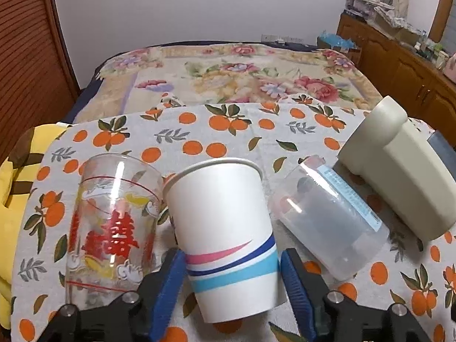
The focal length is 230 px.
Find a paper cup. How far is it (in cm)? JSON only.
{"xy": [216, 204], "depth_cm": 11.6}
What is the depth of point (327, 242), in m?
0.137
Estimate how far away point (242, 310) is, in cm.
10.2
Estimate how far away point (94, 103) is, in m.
0.620
